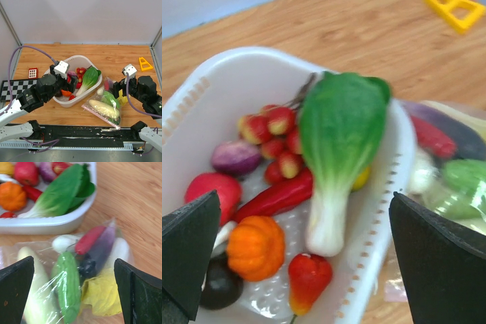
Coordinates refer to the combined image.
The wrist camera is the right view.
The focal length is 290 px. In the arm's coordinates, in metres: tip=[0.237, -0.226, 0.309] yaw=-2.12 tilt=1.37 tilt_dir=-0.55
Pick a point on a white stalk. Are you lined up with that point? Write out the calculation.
White stalk: pixel (327, 223)
Going straight down, the gripper lands at: (306, 268)
Error right in the picture ≈ 0.028 m
Error up in the picture ≈ 0.054 m
Picture right, in the arm's axes = (cos(yaw), sin(yaw)) = (cos(-2.12), sin(-2.12)) = (-0.522, -0.853)
Picture up, in the arm's axes = (-sin(yaw), cos(yaw)) = (0.853, -0.522)
Move = error right × picture right + error up × picture up = 0.028 × (-0.522, -0.853) + 0.054 × (0.853, -0.522) = (0.031, -0.052) m
Target = tip + move = (0.237, -0.226) + (0.031, -0.052) = (0.268, -0.278) m
Length of the move = √(0.031² + (-0.052)²) = 0.061 m
Lined up (within 0.02 m)? 0.061 ≥ 0.02, so no
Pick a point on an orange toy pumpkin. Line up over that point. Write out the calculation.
Orange toy pumpkin: pixel (254, 246)
Going straight down, the gripper lands at: (306, 268)
Error right in the picture ≈ -0.062 m
Error up in the picture ≈ 0.022 m
Picture right, in the arm's axes = (cos(yaw), sin(yaw)) = (cos(-2.12), sin(-2.12)) = (-0.522, -0.853)
Picture up, in the arm's axes = (-sin(yaw), cos(yaw)) = (0.853, -0.522)
Move = error right × picture right + error up × picture up = -0.062 × (-0.522, -0.853) + 0.022 × (0.853, -0.522) = (0.051, 0.041) m
Target = tip + move = (0.237, -0.226) + (0.051, 0.041) = (0.288, -0.185) m
Length of the move = √(0.051² + 0.041²) = 0.065 m
Lined up before the move (within 0.02 m)? 0.065 ≥ 0.02, so no
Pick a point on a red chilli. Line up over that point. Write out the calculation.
Red chilli: pixel (276, 197)
Going straight down, the gripper lands at: (306, 268)
Error right in the picture ≈ -0.042 m
Error up in the picture ≈ 0.095 m
Picture right, in the arm's axes = (cos(yaw), sin(yaw)) = (cos(-2.12), sin(-2.12)) = (-0.522, -0.853)
Picture up, in the arm's axes = (-sin(yaw), cos(yaw)) = (0.853, -0.522)
Move = error right × picture right + error up × picture up = -0.042 × (-0.522, -0.853) + 0.095 × (0.853, -0.522) = (0.103, -0.014) m
Target = tip + move = (0.237, -0.226) + (0.103, -0.014) = (0.340, -0.240) m
Length of the move = √(0.103² + (-0.014)²) = 0.104 m
Lined up before the move (within 0.02 m)? 0.104 ≥ 0.02, so no
